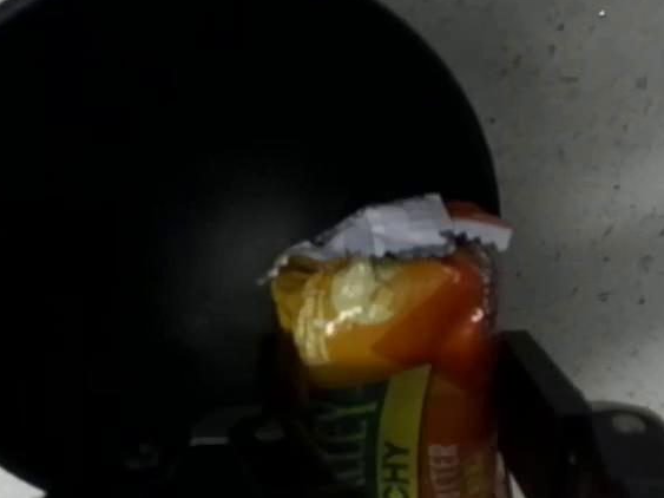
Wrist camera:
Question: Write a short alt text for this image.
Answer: A crinkled snack packet held above a large, dark, round container.

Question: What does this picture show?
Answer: A gripper holds a torn-edged, shiny snack wrapper over a dark round container on a speckled grey surface.

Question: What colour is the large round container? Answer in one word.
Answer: Black

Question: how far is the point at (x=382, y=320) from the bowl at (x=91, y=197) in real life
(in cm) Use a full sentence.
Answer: Taking depth into account, the bowl at (x=91, y=197) and the point at (x=382, y=320) are 8.8 centimetres apart.

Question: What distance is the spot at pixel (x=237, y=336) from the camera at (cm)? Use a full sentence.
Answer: The estimated depth of the spot at pixel (x=237, y=336) from the camera is 22.8 centimetres.

